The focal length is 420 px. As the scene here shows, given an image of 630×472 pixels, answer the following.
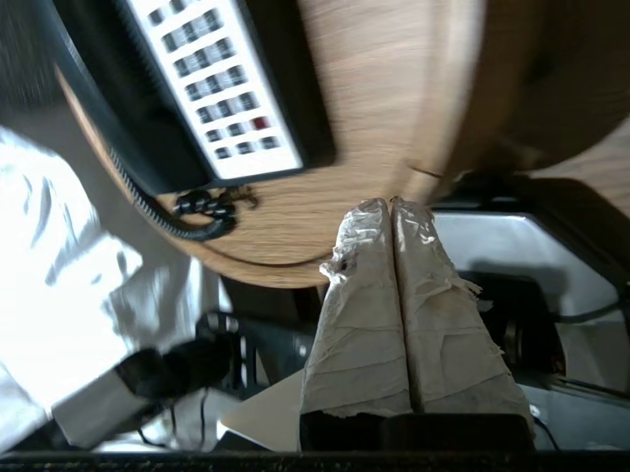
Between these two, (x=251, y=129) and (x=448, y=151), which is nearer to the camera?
(x=448, y=151)

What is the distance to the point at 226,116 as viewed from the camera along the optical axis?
0.266 m

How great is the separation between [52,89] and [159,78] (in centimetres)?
49.7

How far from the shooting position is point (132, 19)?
0.262 metres

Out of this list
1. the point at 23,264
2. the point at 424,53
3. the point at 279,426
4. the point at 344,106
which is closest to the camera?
the point at 424,53

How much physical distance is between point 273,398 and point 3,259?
1.733 feet

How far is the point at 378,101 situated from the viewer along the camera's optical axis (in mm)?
232

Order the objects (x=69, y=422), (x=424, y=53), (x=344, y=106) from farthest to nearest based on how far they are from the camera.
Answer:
(x=69, y=422), (x=344, y=106), (x=424, y=53)

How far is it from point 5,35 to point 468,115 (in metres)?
0.680

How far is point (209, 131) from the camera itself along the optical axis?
28.3cm

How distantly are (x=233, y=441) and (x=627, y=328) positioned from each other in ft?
1.705

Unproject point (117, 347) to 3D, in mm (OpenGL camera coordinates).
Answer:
(-356, -202, -795)

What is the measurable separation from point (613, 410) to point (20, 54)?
2.808 feet

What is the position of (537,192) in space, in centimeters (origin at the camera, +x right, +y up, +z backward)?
(42.6, 8.4, -77.3)

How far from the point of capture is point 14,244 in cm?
67.7

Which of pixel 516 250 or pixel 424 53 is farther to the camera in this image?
pixel 516 250

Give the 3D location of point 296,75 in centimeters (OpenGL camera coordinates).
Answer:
(-1.0, 9.2, -24.5)

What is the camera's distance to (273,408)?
1.315 ft

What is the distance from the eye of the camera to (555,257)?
54.2 centimetres

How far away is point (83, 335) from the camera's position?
795mm

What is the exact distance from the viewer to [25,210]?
67.0 cm

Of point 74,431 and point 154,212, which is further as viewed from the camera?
point 74,431

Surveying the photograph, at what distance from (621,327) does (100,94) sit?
64.0 centimetres
